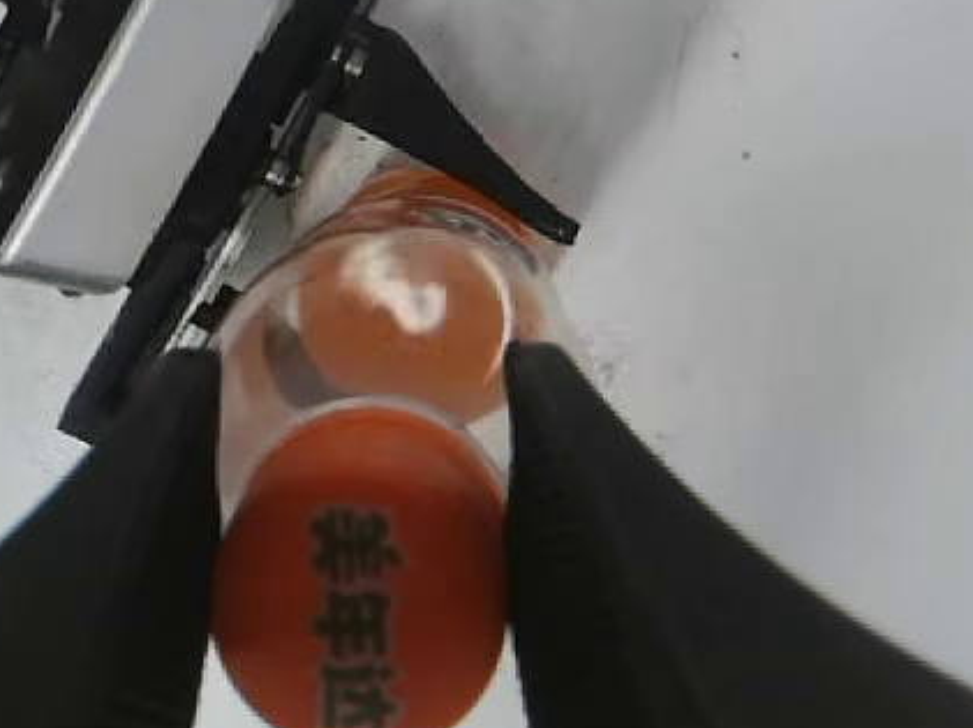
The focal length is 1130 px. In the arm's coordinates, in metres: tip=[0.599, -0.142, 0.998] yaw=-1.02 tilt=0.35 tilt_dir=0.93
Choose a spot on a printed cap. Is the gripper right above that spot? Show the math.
Printed cap: at (361, 604)
Going straight down, the gripper lands at: (367, 439)
Gap right in the picture ~ 0.001 m
Gap up in the picture ~ -0.010 m
Picture right, in the arm's axes = (cos(yaw), sin(yaw)) = (cos(-1.02), sin(-1.02)) = (0.523, -0.852)
Picture up, in the arm's axes = (-sin(yaw), cos(yaw)) = (0.852, 0.523)
Move = gap right * picture right + gap up * picture up = 0.001 * (0.523, -0.852) + (-0.010) * (0.852, 0.523) = (-0.008, -0.006) m
New position = tip + move = (0.599, -0.142) + (-0.008, -0.006) = (0.591, -0.148) m
Length of the move = sqrt((-0.008)**2 + (-0.006)**2) = 0.010 m
Lined up (within 0.02 m)? 0.010 < 0.02, so yes
